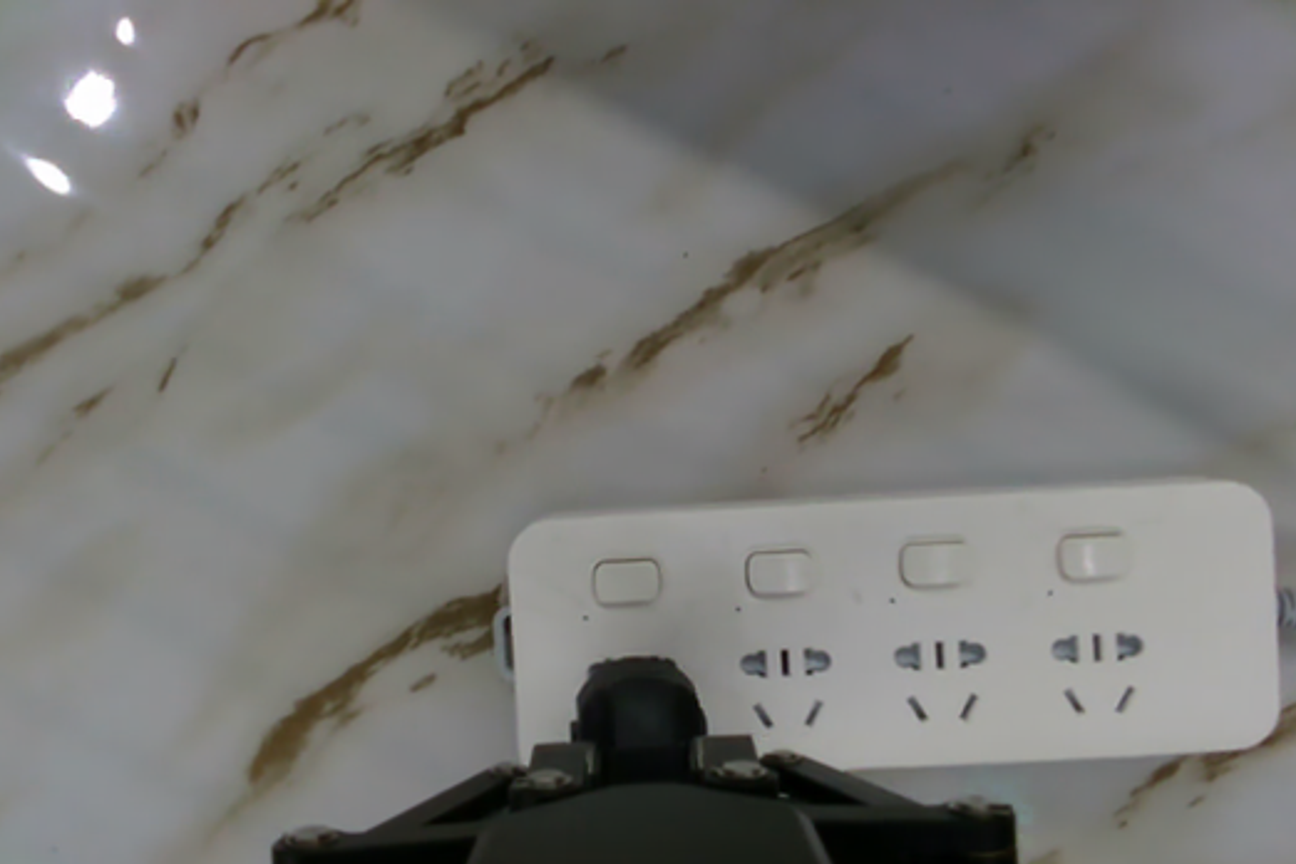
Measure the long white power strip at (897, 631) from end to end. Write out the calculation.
Actual size ≈ 16.9 cm
Edge pixels: (517, 651), (1273, 612)
Size in pixels = √((1273 - 517)² + (651 - 612)²) = 757 px
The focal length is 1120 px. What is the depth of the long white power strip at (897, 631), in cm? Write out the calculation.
Depth = focal length × actual size / size in pixels = 1120 × 16.9 / 757 = 25.0 cm
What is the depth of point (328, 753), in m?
0.332
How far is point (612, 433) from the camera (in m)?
0.329
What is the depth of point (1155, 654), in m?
0.249
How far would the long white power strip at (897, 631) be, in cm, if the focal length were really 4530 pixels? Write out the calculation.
Depth = focal length × actual size / size in pixels = 4530 × 16.9 / 757 = 101.1 cm
